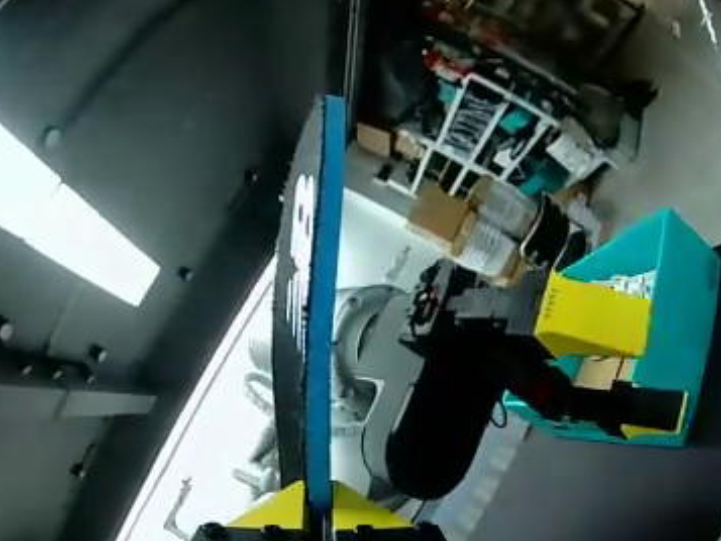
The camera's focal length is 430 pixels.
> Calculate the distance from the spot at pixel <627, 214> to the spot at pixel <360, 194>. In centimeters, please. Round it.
about 338 centimeters
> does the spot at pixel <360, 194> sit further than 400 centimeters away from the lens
yes
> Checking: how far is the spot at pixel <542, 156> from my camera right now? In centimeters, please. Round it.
about 358 centimeters
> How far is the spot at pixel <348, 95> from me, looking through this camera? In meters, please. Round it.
about 4.71 meters
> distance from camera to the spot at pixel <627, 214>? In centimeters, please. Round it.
about 244 centimeters
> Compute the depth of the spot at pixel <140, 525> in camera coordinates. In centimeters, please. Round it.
about 389 centimeters
